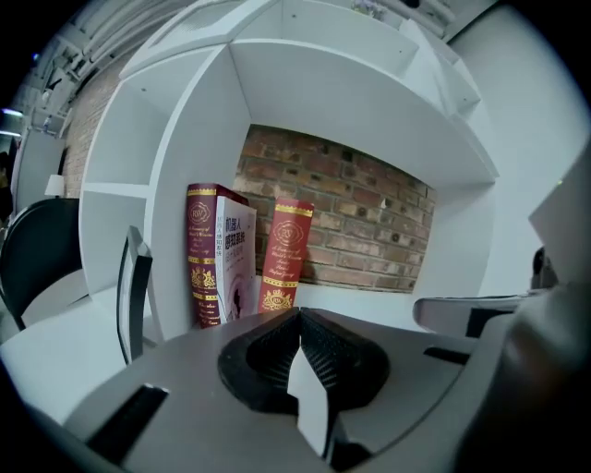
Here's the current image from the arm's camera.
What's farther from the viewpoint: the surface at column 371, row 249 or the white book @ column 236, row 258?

It would be the surface at column 371, row 249.

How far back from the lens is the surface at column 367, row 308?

I'd say 39.6 cm.

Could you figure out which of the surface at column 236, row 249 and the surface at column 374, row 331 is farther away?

The surface at column 236, row 249, it's more distant.

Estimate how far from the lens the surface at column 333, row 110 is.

Close to 23.4 cm.

